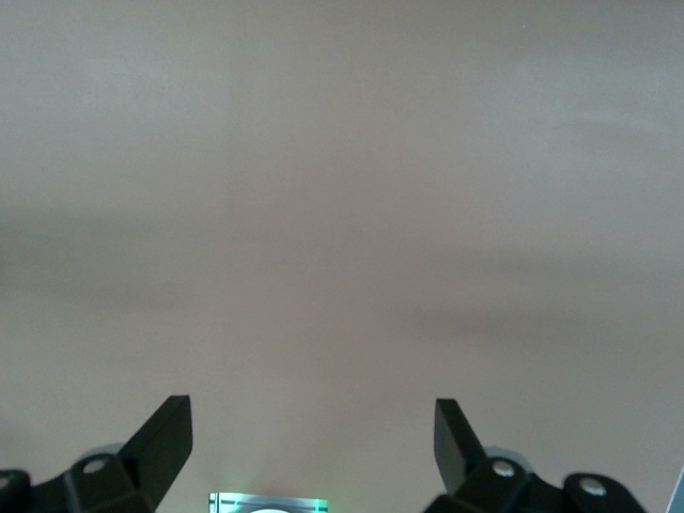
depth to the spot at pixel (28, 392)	0.626 metres
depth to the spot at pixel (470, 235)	0.571 metres
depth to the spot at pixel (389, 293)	0.592 metres
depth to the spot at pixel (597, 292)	0.596 metres
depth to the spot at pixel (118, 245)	0.568 metres
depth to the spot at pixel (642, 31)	0.506 metres
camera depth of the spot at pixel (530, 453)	0.667 metres
